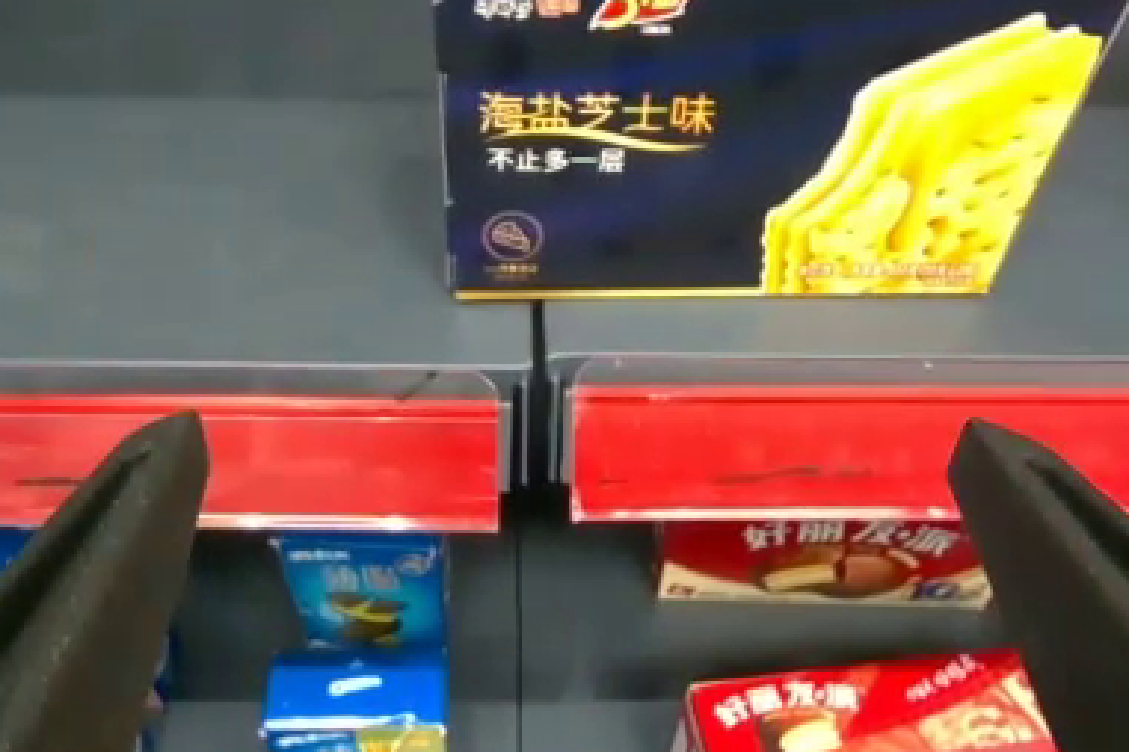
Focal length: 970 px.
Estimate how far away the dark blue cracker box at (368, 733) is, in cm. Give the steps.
Actual size ≈ 9.8 cm
Endpoints: (262, 736), (445, 731)
Apparent size = √((445 - 262)² + (736 - 731)²) = 183 px
Depth = focal length · actual size / apparent size = 970 · 9.8 / 183 = 51.9 cm
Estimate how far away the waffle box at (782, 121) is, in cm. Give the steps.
Actual size ≈ 15.3 cm
Endpoints: (445, 121), (1068, 121)
Apparent size = 1068 - 445 = 623 px
Depth = focal length · actual size / apparent size = 970 · 15.3 / 623 = 23.8 cm
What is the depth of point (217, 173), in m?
0.324
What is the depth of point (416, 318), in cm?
27.9
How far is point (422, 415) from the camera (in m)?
0.262
